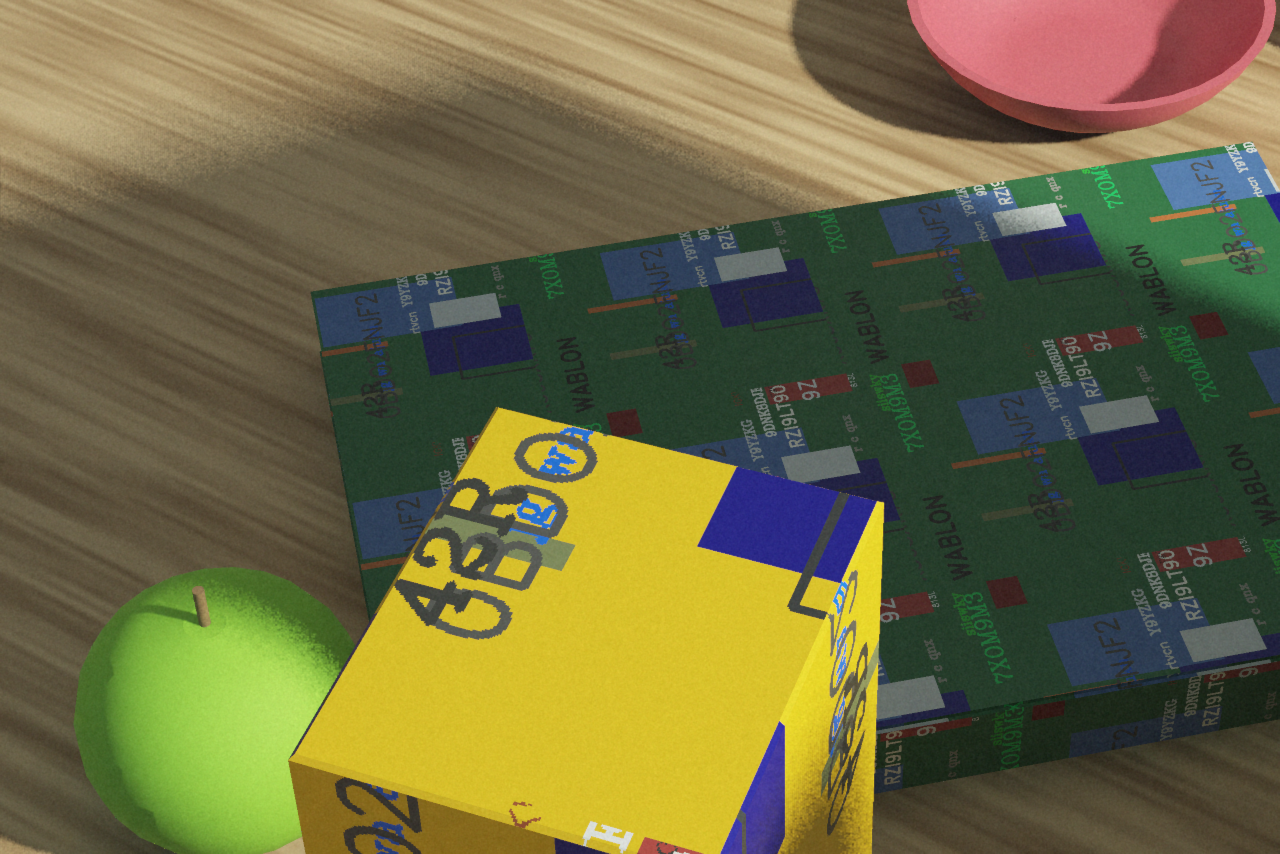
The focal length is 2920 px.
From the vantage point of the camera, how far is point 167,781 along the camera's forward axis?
1.977 feet

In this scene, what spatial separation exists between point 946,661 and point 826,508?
0.23 meters

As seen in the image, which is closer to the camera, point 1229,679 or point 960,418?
point 1229,679

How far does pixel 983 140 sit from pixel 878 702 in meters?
0.22

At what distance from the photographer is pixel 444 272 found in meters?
0.74

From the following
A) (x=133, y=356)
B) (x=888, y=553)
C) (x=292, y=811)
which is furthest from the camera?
(x=133, y=356)

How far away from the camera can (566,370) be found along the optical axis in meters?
0.71

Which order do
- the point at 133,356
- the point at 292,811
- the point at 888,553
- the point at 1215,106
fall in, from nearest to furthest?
the point at 292,811 → the point at 888,553 → the point at 133,356 → the point at 1215,106

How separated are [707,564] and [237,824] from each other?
0.22 meters

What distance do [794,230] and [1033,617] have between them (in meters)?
0.14

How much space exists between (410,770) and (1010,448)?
324 mm

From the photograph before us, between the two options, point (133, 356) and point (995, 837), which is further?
point (133, 356)

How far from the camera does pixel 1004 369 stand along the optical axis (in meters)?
0.71

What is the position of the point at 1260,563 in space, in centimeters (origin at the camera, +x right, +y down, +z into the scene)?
(14.1, 3.1, 66.2)

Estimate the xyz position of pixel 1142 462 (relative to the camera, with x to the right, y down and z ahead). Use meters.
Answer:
(0.118, 0.008, 0.685)

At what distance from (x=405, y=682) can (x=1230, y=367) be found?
0.35m

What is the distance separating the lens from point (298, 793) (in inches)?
15.72

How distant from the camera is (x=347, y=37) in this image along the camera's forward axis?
84.9 centimetres

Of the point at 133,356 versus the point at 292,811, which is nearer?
the point at 292,811

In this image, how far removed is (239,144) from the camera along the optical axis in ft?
2.68

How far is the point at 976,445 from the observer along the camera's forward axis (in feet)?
2.27

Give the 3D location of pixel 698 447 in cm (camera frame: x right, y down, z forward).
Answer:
(1.4, 0.5, 69.4)

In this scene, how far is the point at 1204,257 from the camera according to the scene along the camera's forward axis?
736 millimetres
